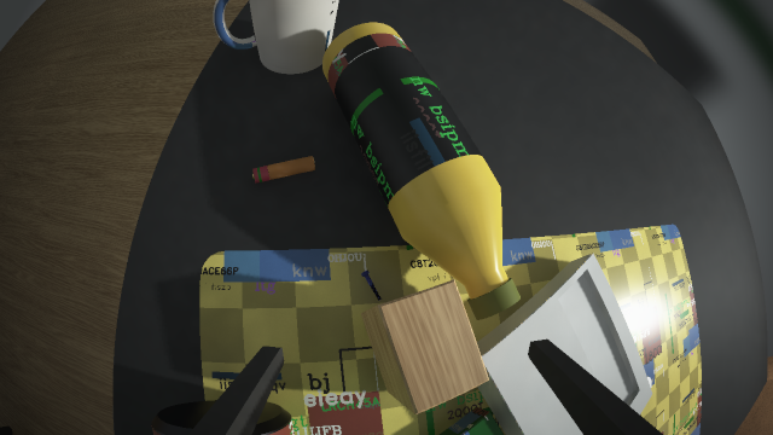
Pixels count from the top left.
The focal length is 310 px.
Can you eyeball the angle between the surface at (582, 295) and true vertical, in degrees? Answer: 90
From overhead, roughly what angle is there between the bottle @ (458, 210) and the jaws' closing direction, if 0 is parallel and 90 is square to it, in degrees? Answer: 66
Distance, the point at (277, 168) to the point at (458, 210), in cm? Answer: 12.5
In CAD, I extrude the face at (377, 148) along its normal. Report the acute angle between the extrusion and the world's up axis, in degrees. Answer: 69
